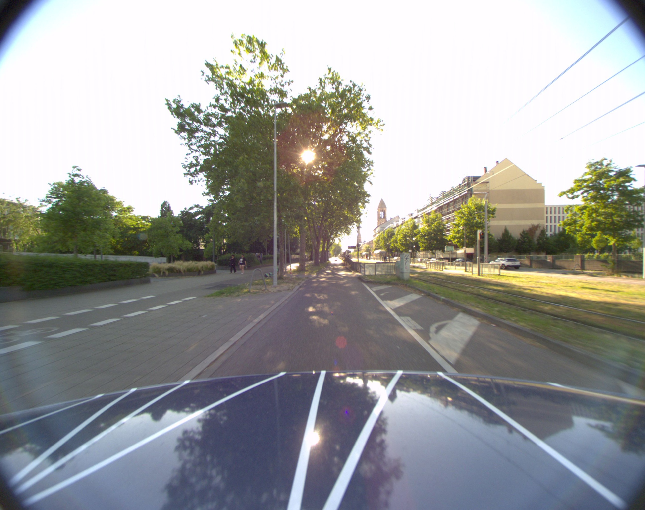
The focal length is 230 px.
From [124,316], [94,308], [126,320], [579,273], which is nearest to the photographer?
[126,320]

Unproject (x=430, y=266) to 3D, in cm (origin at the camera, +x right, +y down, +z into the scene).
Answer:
(1251, 101, 2650)

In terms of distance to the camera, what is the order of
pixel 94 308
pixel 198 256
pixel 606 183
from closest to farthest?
pixel 94 308
pixel 606 183
pixel 198 256

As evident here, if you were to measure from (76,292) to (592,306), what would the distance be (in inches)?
707

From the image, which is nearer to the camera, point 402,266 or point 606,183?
point 402,266

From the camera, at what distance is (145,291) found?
9.95 m

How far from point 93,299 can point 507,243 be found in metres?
55.3

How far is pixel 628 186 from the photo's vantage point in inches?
685

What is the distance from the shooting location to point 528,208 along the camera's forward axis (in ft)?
148

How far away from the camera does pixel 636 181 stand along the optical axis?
58.5 feet

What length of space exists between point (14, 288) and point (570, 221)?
3495 cm

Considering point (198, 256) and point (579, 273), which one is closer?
point (579, 273)

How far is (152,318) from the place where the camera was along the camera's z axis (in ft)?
19.2

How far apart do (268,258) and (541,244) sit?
5117cm

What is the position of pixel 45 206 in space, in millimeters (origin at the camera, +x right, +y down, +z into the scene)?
(-47178, -8699, 38360)

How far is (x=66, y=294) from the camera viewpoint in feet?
27.1

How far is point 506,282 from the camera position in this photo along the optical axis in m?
13.8

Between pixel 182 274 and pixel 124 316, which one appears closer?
pixel 124 316

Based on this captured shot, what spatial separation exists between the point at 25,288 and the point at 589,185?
114 feet

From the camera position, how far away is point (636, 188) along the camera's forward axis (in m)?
19.5

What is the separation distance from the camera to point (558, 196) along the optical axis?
21.8 meters

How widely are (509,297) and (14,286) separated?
16817 millimetres

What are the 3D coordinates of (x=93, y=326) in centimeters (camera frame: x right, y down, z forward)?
(-520, 156, 513)
